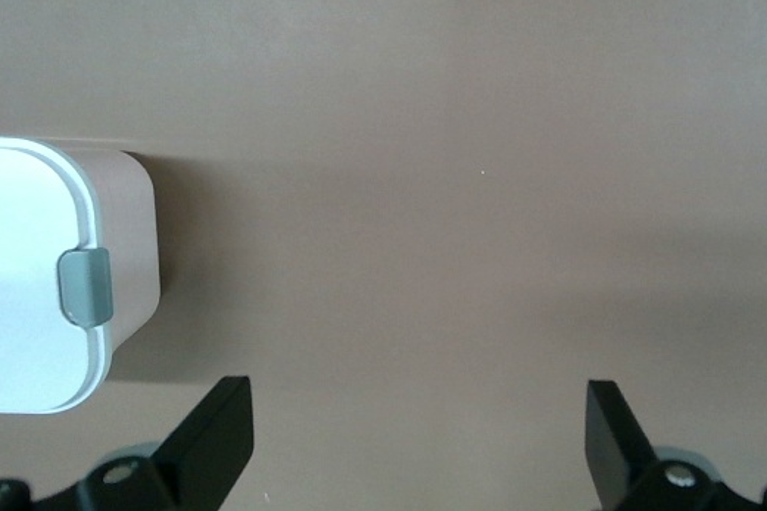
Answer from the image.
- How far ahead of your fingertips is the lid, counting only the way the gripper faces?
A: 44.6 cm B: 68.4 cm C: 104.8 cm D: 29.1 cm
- D
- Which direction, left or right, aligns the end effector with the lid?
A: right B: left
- B
